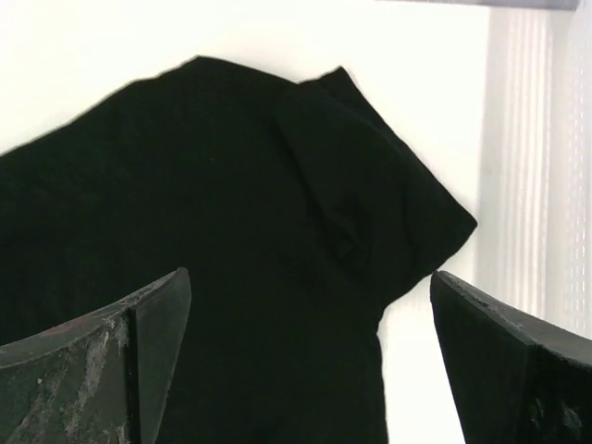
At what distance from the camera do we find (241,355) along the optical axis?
0.297 metres

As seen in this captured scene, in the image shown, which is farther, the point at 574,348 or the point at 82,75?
the point at 82,75

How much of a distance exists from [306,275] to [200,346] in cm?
9.6

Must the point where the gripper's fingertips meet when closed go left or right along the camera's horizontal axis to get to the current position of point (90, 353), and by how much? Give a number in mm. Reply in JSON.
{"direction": "left", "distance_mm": 48}

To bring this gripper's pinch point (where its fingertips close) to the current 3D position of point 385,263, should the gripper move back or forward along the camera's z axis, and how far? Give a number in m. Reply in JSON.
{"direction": "forward", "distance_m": 0.148}

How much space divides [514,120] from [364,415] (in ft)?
0.837

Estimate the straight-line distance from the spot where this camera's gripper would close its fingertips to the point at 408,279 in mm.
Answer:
166

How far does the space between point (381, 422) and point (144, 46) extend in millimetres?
364

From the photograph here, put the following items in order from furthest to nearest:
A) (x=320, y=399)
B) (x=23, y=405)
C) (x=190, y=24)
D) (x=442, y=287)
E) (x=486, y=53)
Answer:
(x=190, y=24) → (x=486, y=53) → (x=320, y=399) → (x=442, y=287) → (x=23, y=405)

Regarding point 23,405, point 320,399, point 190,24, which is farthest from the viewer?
point 190,24

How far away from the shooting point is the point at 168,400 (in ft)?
0.980

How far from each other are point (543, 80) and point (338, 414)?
0.307 meters

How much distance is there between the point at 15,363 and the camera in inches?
2.77

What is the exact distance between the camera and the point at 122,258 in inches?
12.75

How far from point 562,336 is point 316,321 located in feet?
0.725

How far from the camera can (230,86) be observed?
337 mm

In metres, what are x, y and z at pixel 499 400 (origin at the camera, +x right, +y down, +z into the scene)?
(0.049, 0.043, 0.092)

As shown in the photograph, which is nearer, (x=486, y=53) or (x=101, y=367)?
(x=101, y=367)

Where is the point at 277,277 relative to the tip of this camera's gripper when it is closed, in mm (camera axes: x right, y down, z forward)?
(-19, 21, 155)

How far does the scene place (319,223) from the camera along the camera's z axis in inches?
12.13

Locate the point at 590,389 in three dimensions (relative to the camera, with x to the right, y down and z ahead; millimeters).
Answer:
(47, 27, 60)

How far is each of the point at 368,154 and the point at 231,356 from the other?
0.184 meters

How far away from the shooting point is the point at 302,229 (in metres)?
0.309

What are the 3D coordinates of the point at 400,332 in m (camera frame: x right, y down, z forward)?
(0.077, 0.082, 0.290)

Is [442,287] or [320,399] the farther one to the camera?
[320,399]

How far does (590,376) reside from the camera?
0.060 meters

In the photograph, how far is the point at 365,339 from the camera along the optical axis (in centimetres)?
29.0
